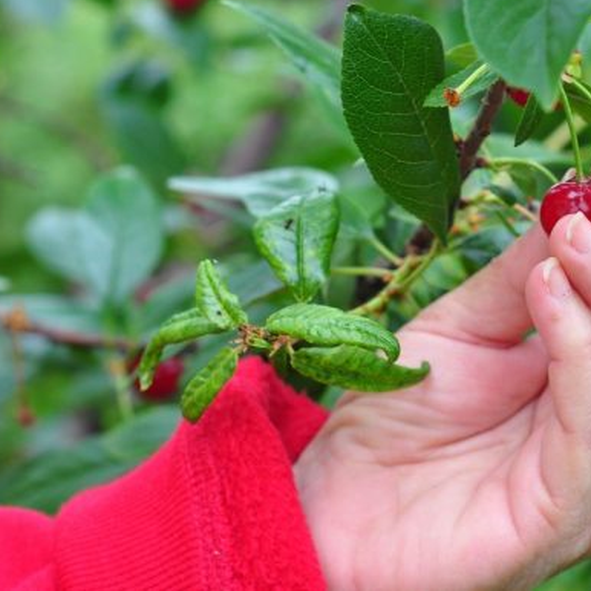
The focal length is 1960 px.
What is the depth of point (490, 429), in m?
0.531
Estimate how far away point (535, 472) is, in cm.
49.2
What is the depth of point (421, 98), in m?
0.470
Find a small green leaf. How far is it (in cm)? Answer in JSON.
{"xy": [401, 112], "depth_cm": 47.0}
